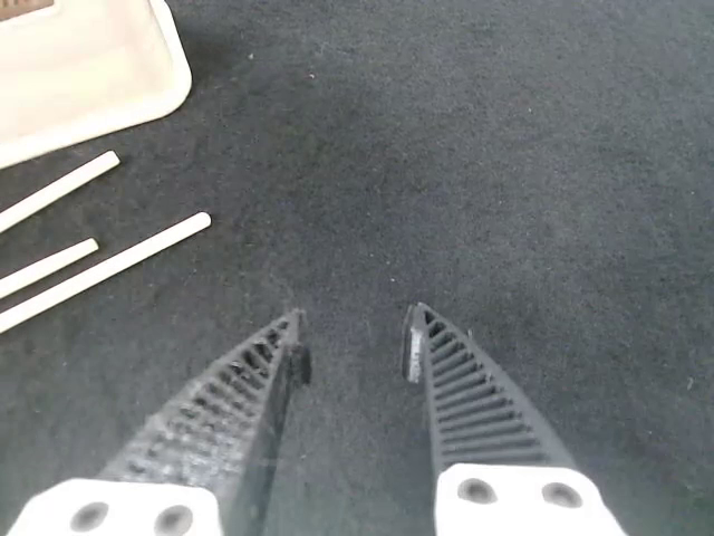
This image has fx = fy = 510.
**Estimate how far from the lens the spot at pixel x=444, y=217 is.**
19.1 cm

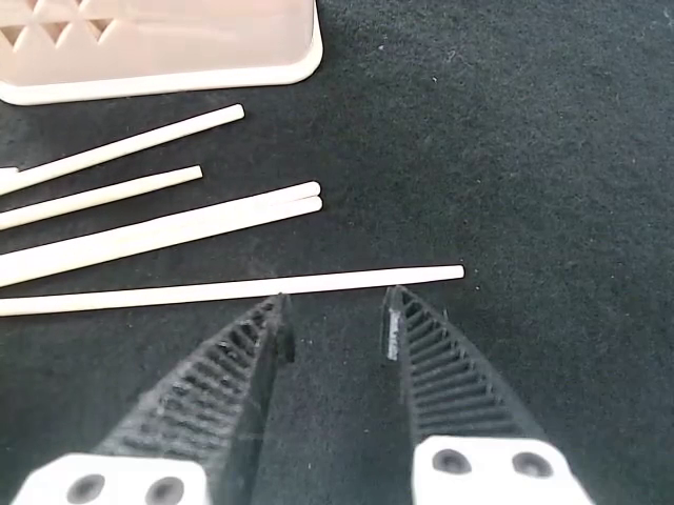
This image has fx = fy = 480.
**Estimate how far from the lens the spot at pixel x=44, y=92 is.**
20.4 cm

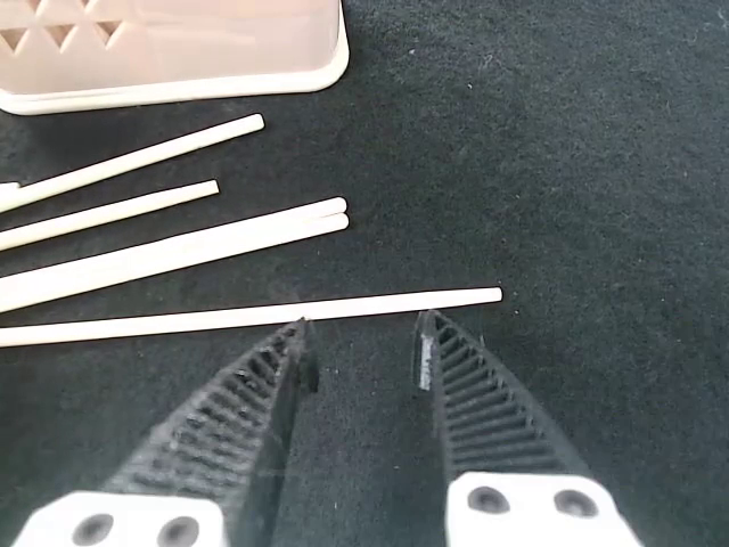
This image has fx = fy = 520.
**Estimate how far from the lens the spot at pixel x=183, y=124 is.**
20.6 cm

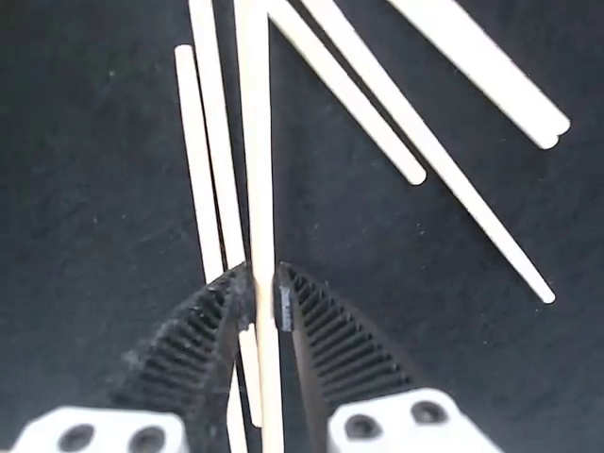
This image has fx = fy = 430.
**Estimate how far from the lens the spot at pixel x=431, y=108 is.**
14.7 cm

